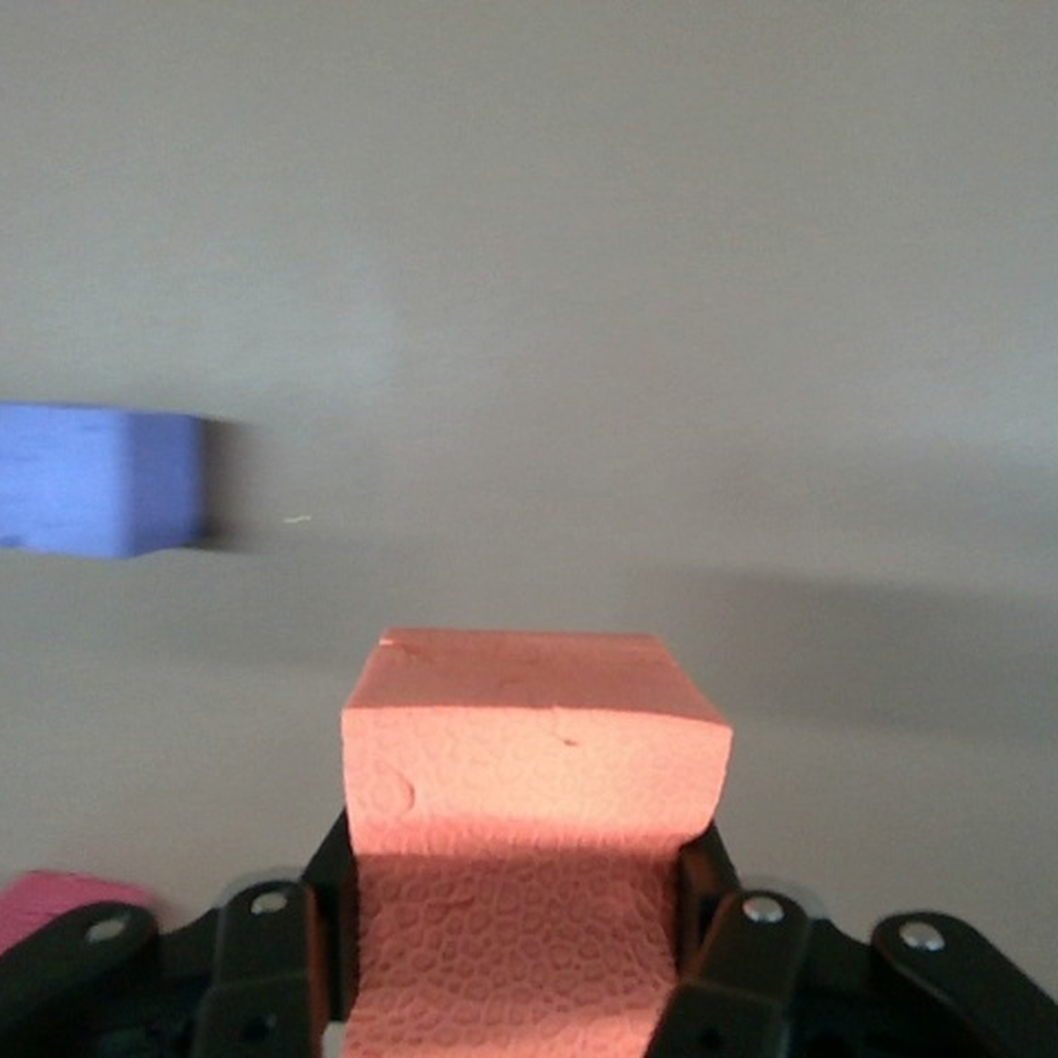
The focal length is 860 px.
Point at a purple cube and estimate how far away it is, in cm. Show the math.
Location: (71, 479)
Opposite edges: (85, 406), (85, 554)
Apparent size = 554 - 406 = 148 px
Real size ≈ 5.9 cm
Distance = focal length × real size / apparent size = 860 × 5.9 / 148 = 34.3 cm
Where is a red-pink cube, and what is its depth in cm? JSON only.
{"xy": [40, 893], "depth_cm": 40.7}
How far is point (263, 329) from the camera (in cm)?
38.0
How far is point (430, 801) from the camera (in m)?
0.136
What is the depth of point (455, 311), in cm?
37.3
